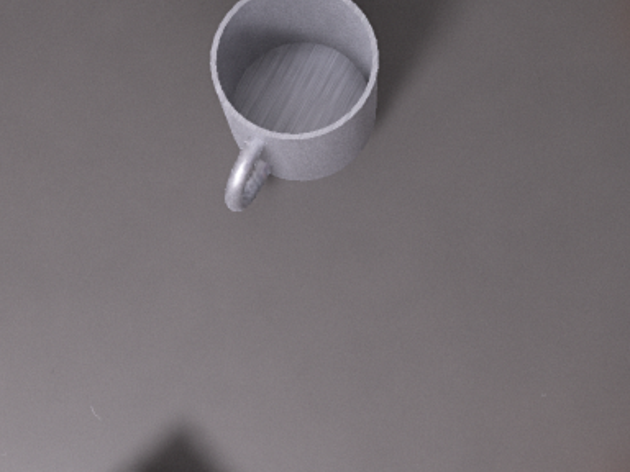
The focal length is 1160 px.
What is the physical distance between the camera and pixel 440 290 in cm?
67.5

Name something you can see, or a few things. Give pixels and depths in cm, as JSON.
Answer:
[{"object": "mug", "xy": [294, 84], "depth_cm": 69.9}]

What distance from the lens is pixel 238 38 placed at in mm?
651

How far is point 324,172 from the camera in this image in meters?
0.68

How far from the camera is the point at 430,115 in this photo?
696 millimetres

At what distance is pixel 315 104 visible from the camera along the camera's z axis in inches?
27.39

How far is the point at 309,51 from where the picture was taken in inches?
27.65
